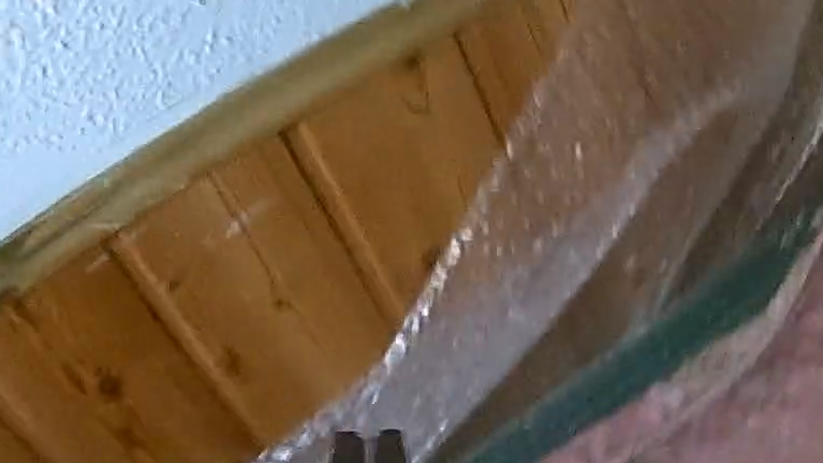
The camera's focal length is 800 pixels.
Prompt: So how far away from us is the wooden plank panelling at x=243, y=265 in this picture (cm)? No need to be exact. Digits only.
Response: 34

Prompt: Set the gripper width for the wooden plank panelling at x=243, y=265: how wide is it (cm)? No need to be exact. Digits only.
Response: 8

